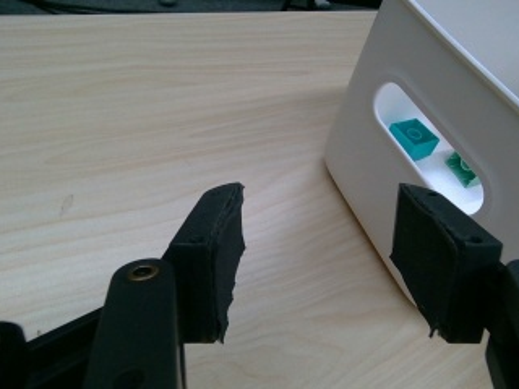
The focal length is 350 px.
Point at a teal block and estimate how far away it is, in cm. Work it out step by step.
Position in the image: (417, 141)
Edge pixels: (402, 122), (429, 153)
Size in the image = √((429 − 402)² + (153 − 122)²) = 41 px
Physical size ≈ 3.6 cm
Depth = focal length × physical size ÷ size in the image = 350 × 3.6 ÷ 41 = 30.7 cm
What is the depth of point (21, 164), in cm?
23.8
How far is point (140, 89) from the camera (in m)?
0.299
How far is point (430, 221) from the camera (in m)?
0.083
